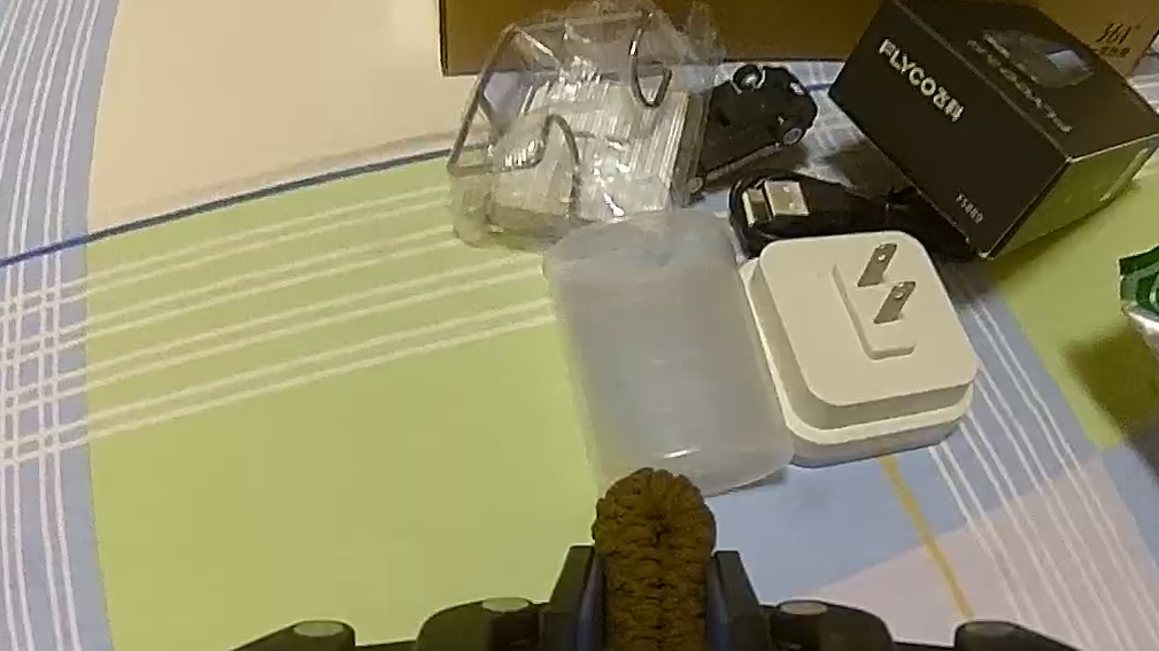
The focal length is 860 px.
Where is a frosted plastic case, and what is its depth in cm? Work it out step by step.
Position in the image: (666, 356)
Endpoints: (574, 380), (757, 333)
Size in the image = √((757 − 574)² + (380 − 333)²) = 189 px
Physical size ≈ 5.2 cm
Distance = focal length × physical size / size in the image = 860 × 5.2 / 189 = 23.7 cm
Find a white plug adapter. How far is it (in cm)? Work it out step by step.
Position in the image: (862, 350)
Endpoints: (836, 236), (898, 451)
Size in the image = √((898 − 836)² + (451 − 236)²) = 224 px
Physical size ≈ 6.4 cm
Distance = focal length × physical size / size in the image = 860 × 6.4 / 224 = 24.6 cm
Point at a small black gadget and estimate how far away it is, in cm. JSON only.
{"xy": [758, 115], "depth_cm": 28.0}
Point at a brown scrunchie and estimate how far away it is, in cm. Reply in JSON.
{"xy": [655, 551], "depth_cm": 14.9}
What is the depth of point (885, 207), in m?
0.270
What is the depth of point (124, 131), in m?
0.257
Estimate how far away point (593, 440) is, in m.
0.226
